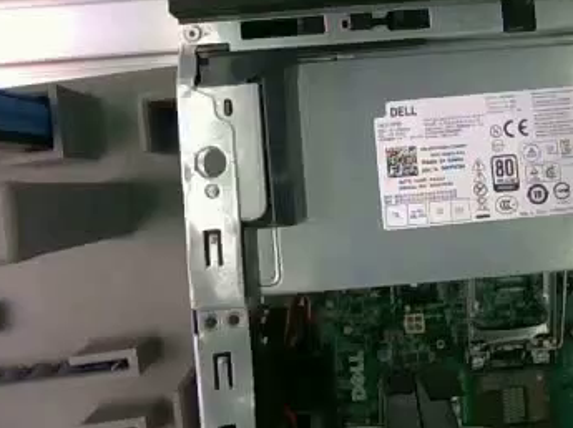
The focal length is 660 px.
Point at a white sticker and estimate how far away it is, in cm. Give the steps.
Position in the image: (507, 155)
Edges: (486, 95), (497, 218)
Apparent span = sqrt((497 - 486)**2 + (218 - 95)**2) = 123 px
Actual span ~ 4.2 cm
Distance from the camera = focal length * actual span / apparent span = 660 * 4.2 / 123 = 22.5 cm
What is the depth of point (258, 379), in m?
0.209
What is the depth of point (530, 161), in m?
0.221
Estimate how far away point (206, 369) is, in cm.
20.1
